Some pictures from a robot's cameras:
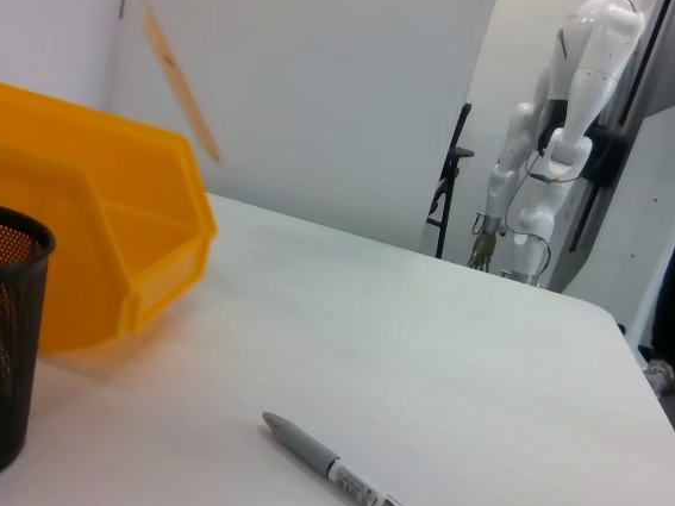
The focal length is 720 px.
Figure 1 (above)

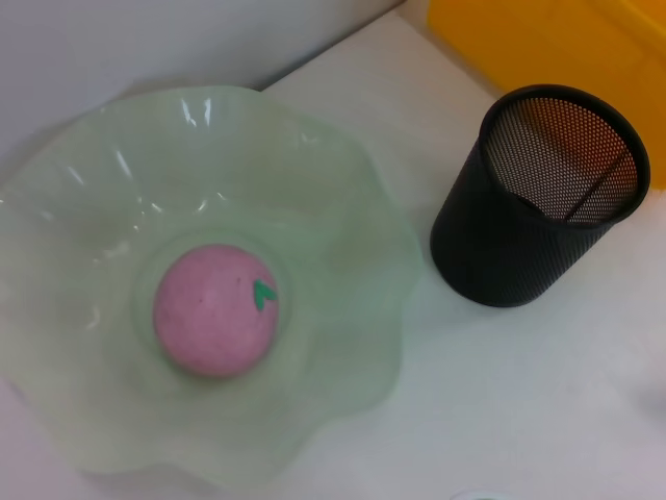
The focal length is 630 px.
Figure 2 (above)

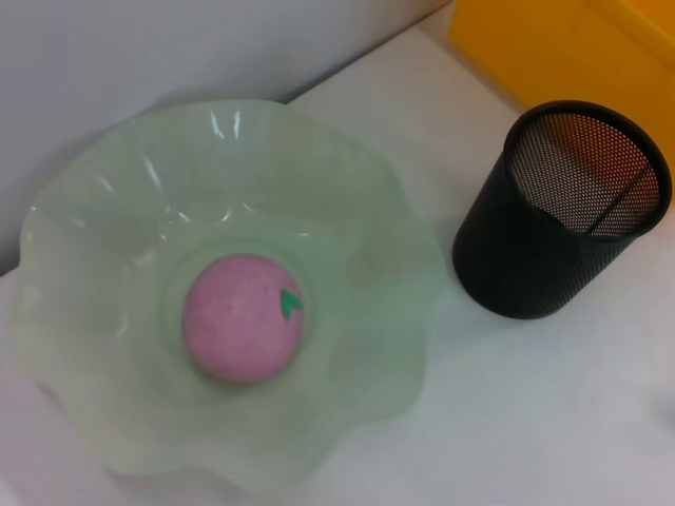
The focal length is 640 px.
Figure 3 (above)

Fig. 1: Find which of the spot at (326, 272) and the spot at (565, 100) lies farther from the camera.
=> The spot at (565, 100)
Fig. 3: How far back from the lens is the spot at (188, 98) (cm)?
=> About 39.2 cm
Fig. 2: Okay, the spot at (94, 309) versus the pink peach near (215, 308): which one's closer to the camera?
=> The pink peach near (215, 308)
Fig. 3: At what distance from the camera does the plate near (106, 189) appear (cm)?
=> About 36.4 cm
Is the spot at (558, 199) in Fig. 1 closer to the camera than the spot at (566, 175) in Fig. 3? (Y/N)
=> N
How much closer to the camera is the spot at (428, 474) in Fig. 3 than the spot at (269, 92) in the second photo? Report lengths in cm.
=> 9.1 cm
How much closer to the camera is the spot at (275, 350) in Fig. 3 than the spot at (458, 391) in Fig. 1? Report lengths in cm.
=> 19.1 cm
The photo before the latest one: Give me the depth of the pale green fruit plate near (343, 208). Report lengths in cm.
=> About 37.0 cm
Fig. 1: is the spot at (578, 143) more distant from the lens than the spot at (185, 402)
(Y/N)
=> Y
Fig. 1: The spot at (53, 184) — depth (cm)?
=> About 38.6 cm
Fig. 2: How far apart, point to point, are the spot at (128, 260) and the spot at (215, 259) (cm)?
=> About 8.1 cm
